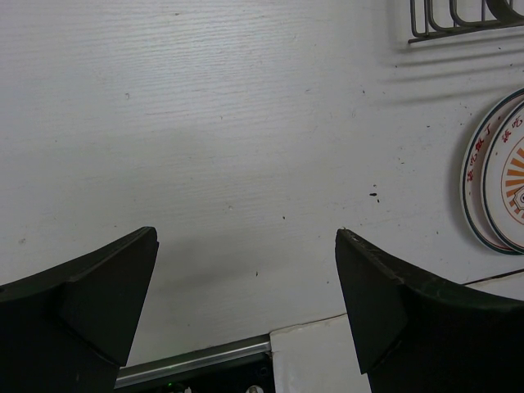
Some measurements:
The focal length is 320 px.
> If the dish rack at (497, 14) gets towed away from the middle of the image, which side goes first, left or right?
Right.
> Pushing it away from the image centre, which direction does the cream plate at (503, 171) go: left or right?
Right.
